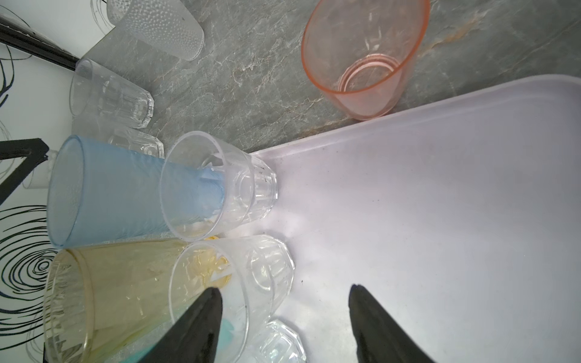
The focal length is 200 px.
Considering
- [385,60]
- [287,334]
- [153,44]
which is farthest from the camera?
[153,44]

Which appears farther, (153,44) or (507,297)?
(153,44)

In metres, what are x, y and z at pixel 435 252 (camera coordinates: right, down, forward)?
(0.117, 0.052, 0.157)

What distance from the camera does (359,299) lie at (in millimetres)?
83

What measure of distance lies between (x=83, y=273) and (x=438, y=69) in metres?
0.301

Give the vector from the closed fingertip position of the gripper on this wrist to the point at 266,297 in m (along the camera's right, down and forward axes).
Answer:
(-0.012, 0.033, 0.059)

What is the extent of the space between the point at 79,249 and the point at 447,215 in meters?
0.278

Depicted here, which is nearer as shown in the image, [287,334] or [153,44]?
[287,334]

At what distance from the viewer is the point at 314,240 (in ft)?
0.672

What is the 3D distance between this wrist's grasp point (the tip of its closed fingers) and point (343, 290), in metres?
0.118

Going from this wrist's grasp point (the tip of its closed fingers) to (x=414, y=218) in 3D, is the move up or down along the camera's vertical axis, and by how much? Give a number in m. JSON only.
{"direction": "up", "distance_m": 0.021}

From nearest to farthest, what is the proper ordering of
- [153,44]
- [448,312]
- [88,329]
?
[88,329]
[448,312]
[153,44]

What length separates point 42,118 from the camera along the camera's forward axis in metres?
0.561

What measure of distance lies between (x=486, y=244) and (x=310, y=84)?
0.198m

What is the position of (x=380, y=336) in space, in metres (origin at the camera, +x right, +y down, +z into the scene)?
(0.031, 0.047, 0.065)

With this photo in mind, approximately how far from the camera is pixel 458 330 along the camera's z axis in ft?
0.485

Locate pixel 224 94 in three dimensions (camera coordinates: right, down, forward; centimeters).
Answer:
(-8.3, -11.2, 28.4)

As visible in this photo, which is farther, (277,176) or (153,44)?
(153,44)

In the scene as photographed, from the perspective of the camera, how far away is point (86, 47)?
22.93 inches

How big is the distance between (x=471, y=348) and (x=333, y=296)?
10.0cm

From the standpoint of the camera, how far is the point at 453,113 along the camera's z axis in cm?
15.7

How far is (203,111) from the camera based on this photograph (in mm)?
303

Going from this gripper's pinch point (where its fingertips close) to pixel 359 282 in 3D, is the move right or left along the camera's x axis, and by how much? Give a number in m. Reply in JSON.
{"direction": "right", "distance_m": 0.069}

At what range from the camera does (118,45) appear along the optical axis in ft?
1.499

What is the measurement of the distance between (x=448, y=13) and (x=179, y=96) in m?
0.350

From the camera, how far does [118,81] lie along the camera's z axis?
32.8 centimetres

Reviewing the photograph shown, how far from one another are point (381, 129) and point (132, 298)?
24.1 centimetres
